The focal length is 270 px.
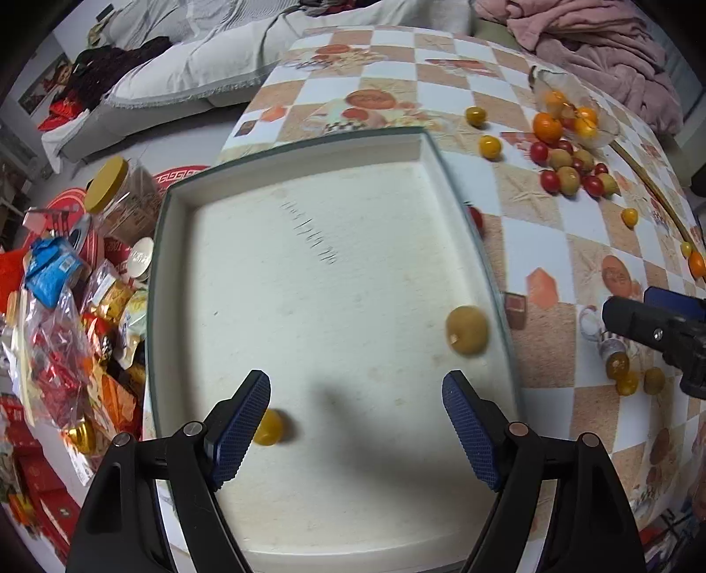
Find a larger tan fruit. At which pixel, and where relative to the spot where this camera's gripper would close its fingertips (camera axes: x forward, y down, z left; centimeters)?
[467,331], offset (1.0, -1.8, -6.2)

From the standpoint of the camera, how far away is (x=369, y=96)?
229 millimetres

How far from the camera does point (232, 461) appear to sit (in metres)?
0.07

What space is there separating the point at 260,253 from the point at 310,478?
0.15 meters

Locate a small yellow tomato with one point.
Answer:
(270, 426)

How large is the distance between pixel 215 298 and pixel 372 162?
0.16m

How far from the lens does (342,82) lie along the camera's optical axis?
241mm

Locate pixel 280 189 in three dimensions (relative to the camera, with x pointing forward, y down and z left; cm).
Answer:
(19.5, -8.8, 5.9)

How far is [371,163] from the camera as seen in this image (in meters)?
0.20

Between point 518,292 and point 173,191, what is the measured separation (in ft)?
0.90

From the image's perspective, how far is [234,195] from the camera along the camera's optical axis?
19.8cm

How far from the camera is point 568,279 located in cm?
16.6

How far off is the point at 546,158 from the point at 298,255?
0.803 feet

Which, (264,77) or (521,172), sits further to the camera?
(264,77)

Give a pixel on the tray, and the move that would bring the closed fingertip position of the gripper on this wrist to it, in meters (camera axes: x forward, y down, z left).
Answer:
(164,247), offset (0.029, -0.074, 0.139)

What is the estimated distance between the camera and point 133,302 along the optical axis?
11.90 inches

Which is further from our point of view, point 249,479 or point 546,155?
point 546,155

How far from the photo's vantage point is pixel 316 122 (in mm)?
220

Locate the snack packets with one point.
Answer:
[58, 309]

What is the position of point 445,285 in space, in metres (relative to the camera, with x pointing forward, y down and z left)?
(0.168, -0.010, -0.058)

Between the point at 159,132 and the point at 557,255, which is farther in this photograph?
the point at 159,132
